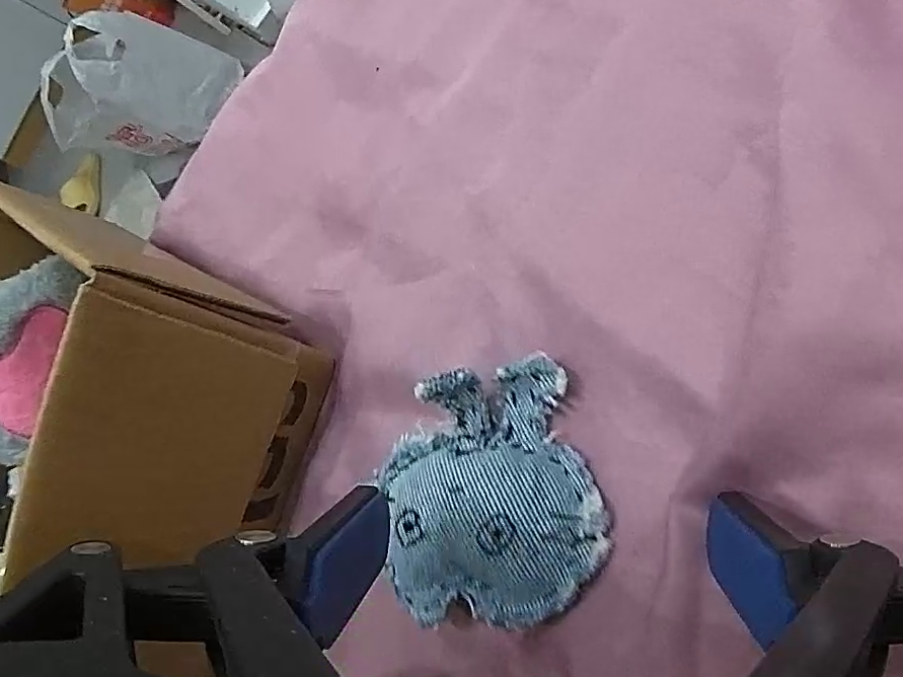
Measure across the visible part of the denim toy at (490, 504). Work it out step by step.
Physical size ≈ 6.2 cm
Edges: (464, 368), (515, 628)
Size in pixels = √((515 - 464)² + (628 - 368)²) = 265 px
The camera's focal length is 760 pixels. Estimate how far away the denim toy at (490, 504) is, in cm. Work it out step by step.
Depth = focal length · physical size / size in pixels = 760 · 6.2 / 265 = 17.8 cm
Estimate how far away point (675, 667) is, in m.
0.145
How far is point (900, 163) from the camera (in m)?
0.143
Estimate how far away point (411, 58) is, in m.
0.252
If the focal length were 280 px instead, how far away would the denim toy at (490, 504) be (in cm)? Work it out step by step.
Depth = focal length · physical size / size in pixels = 280 · 6.2 / 265 = 6.6 cm
